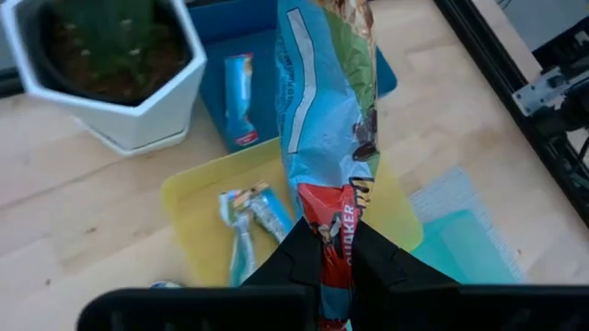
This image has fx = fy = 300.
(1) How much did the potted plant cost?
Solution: I can't tell the plant's price from a photo.
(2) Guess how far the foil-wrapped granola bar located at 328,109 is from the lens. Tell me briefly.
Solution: Estimated at 84 millimetres.
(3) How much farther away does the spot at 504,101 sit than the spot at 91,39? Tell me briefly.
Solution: Around 370 millimetres deeper.
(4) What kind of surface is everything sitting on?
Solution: Everything is on a light wood-look surface.
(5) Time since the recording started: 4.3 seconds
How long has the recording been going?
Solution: It has been going for 4.3 seconds.
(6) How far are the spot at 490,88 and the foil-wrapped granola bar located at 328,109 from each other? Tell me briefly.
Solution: About 635 millimetres, straight-line.
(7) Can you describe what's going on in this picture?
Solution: A dark gripper is holding a colorful wrapped packet above a yellow tray with more small packets in it, with a blue tray and a plant in a white pot nearby.
